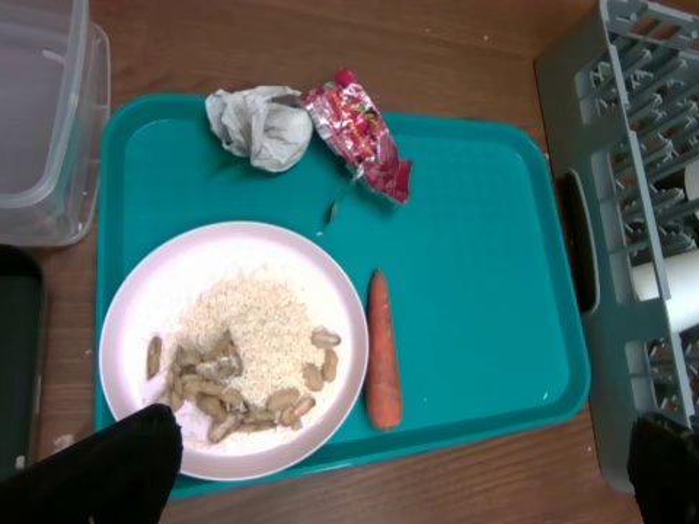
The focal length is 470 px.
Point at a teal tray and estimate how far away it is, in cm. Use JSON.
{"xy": [465, 248], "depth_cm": 46.1}
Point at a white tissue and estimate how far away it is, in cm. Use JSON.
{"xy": [261, 128], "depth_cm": 35.9}
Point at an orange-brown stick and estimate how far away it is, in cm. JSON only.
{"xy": [383, 384], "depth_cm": 37.2}
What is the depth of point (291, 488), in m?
0.353
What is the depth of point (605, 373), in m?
0.456
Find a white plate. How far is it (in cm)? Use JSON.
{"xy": [198, 256], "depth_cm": 35.6}
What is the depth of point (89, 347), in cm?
32.9
